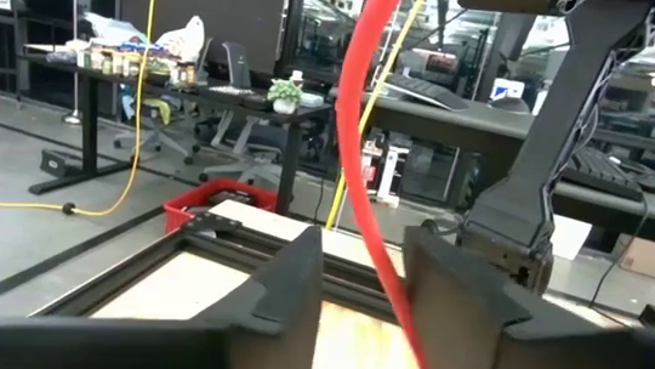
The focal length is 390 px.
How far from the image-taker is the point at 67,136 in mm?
3137

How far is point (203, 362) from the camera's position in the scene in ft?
0.113

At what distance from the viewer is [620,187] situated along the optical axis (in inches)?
27.69

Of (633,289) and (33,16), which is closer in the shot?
(633,289)

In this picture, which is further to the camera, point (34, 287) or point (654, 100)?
point (654, 100)

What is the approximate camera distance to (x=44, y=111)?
3.631 metres

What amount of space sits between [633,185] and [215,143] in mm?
2354

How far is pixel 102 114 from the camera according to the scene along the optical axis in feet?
11.630

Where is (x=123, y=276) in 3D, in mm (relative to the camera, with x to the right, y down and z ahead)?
(-213, 95, 404)

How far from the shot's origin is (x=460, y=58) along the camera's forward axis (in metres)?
3.077

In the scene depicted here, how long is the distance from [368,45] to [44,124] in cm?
408.8

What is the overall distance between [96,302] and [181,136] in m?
3.178

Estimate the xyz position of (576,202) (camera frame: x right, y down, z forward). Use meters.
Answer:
(0.440, 0.031, 0.701)

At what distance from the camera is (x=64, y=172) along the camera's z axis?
2421 mm

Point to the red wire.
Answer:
[351,136]

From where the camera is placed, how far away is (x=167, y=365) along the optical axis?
0.035 m

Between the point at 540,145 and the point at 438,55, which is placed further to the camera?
the point at 438,55

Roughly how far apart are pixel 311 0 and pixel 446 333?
11.475ft
